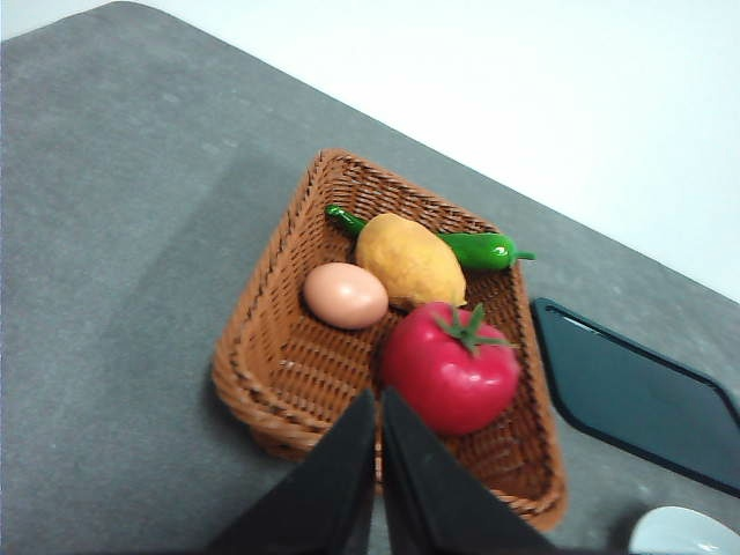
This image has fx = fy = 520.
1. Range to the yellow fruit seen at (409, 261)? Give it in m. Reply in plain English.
Relative to the camera, the yellow fruit seen at (409, 261) sits at a depth of 0.372 m.
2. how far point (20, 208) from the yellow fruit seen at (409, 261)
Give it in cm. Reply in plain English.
The distance of point (20, 208) from the yellow fruit seen at (409, 261) is about 25.0 cm.
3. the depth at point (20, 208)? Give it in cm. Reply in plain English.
Looking through the camera, point (20, 208) is about 32.5 cm away.
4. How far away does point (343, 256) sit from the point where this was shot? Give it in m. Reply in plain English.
The depth of point (343, 256) is 0.432 m.
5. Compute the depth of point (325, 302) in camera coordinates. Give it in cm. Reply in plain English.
Point (325, 302) is at a depth of 33.8 cm.
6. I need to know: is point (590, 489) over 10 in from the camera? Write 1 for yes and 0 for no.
1
